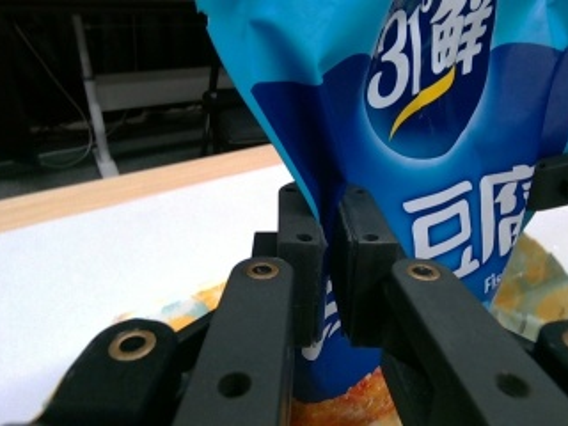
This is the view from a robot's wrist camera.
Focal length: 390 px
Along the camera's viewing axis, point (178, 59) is 2.0 m out.
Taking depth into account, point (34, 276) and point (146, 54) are 1.8 m apart.
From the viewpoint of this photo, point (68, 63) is 1.7 m away.
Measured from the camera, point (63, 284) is 0.3 m away.
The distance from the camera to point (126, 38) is 1.8 m.
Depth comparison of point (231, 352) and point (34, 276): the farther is point (34, 276).
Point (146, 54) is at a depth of 1.9 m.
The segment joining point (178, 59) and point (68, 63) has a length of 0.5 m.
